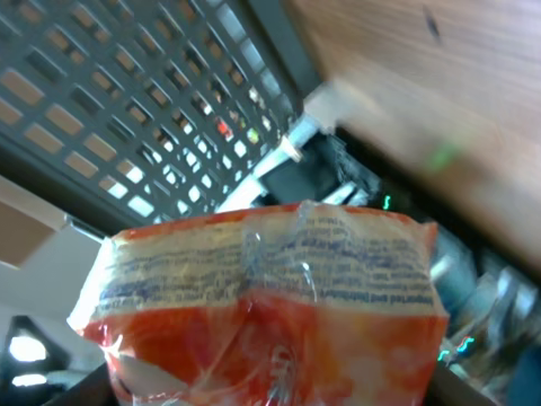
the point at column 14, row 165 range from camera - 28 cm
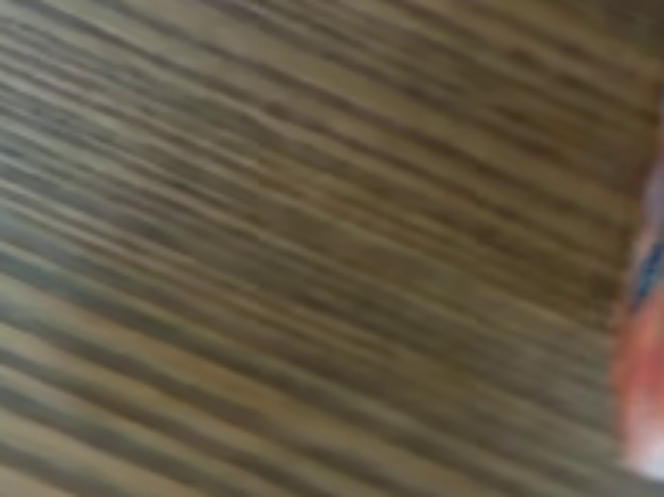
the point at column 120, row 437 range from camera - 12 cm
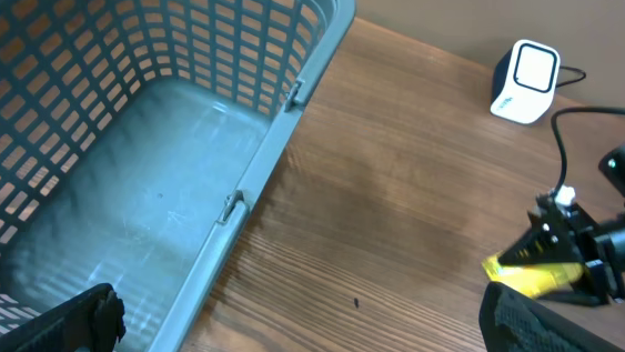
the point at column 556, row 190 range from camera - 47 cm
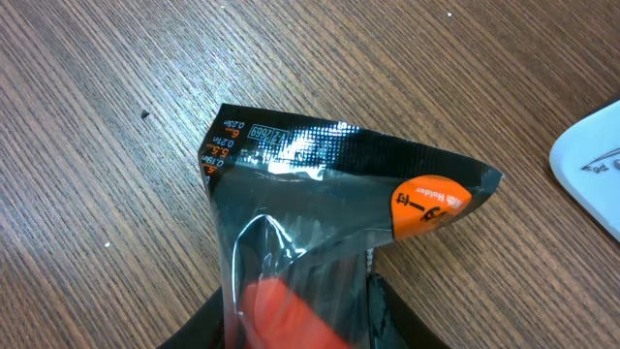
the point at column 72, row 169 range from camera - 11 cm
